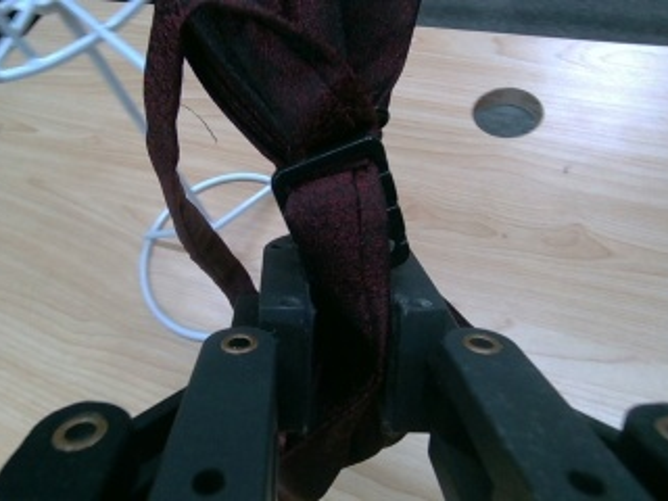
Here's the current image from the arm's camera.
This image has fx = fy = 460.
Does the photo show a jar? no
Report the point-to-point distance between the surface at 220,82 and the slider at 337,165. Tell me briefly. The distance is about 2.6 cm.
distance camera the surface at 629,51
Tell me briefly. Estimated at 35.5 cm.
